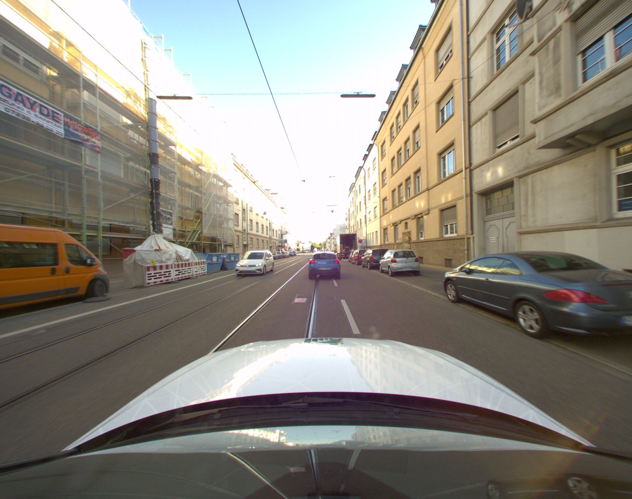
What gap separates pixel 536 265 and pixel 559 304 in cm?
97

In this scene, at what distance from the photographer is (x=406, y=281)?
10945 millimetres

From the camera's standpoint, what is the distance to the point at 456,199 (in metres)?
13.0

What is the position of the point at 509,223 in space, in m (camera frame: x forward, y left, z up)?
(9.79, -7.83, 1.02)

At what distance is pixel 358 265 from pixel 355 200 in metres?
31.3

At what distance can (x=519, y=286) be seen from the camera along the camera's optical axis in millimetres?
4379

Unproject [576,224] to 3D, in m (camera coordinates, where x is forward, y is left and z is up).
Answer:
(6.89, -7.45, 0.69)

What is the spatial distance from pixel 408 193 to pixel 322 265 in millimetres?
12548

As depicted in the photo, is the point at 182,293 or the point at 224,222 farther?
the point at 224,222

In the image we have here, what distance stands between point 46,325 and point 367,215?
36.3 m

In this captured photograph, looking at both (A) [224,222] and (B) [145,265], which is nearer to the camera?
(B) [145,265]

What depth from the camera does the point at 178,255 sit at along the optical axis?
13.2 meters

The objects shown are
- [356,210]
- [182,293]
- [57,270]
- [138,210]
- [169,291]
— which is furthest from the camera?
[356,210]

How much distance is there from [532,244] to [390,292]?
5.32m

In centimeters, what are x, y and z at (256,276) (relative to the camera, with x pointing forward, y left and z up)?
(1429, 389, -172)

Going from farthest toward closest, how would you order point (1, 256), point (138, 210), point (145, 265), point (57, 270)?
point (138, 210) → point (145, 265) → point (57, 270) → point (1, 256)

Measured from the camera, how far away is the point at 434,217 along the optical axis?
51.0 feet

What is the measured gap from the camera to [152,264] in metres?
11.7

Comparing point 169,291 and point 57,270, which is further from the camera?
point 169,291

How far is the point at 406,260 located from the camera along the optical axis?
13.0 m

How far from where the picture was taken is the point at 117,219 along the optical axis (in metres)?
14.5

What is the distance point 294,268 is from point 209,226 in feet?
30.9

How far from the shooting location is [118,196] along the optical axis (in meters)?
13.6
